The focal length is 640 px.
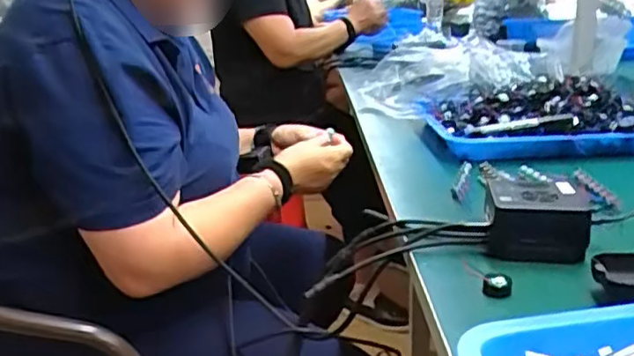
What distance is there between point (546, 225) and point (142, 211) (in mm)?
431

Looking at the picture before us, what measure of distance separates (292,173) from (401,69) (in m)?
0.414

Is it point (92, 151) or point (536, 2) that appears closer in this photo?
point (92, 151)

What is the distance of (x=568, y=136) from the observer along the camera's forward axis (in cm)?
79.2

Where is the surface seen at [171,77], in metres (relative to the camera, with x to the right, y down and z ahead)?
(-0.181, -0.125, 0.792)

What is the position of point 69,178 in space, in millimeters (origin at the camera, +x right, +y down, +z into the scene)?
(-275, 0, 707)

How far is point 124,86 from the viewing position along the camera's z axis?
0.674m

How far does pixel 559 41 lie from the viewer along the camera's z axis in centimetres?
140.1

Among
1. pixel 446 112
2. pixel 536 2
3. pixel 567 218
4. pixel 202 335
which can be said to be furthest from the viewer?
pixel 536 2

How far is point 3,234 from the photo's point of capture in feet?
2.620

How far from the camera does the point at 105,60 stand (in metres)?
0.674

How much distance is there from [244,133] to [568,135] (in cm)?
56.3

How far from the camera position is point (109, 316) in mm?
819

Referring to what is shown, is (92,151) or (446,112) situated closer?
(92,151)

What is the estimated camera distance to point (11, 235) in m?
0.795

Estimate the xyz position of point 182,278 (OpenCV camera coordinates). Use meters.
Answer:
(-0.155, 0.115, 0.736)

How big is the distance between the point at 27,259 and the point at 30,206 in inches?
3.68

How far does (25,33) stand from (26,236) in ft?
0.805

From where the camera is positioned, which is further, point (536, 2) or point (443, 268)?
point (536, 2)

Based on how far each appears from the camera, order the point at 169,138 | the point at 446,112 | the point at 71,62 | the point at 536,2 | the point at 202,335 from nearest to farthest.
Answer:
the point at 71,62
the point at 169,138
the point at 202,335
the point at 446,112
the point at 536,2

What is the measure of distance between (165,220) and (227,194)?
118 millimetres

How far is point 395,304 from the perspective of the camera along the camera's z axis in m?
1.839

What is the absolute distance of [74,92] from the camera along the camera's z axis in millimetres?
656
